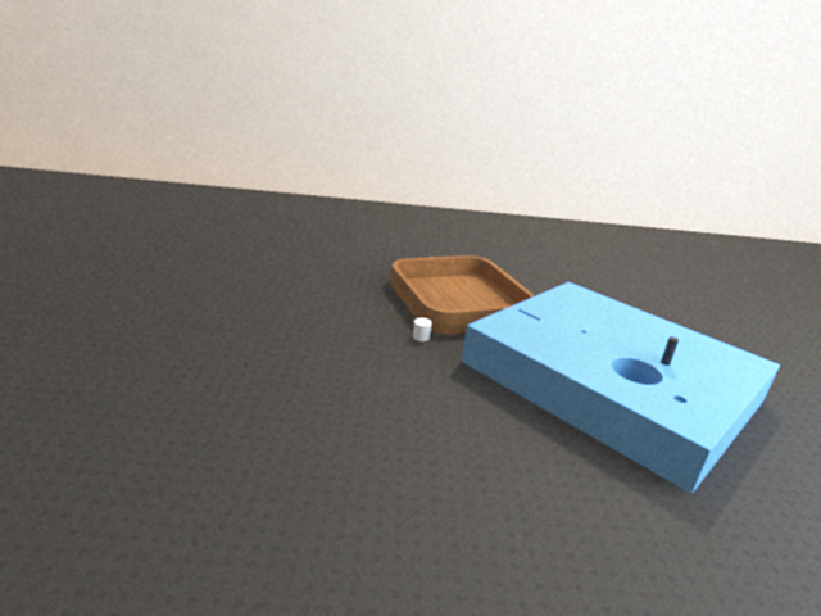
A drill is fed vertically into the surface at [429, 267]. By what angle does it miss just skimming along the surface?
Roughly 0 deg.
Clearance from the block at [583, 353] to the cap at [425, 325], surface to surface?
Roughly 1.8 in.
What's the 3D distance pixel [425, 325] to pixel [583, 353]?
Roughly 5.8 in.
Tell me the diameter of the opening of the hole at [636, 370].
Roughly 1.6 in.
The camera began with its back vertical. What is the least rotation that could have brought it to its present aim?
Roughly 26 deg.
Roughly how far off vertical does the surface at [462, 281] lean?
Roughly 90 deg.
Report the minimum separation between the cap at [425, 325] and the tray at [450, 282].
Roughly 0.4 in.
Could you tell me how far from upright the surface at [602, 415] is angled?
Roughly 0 deg.
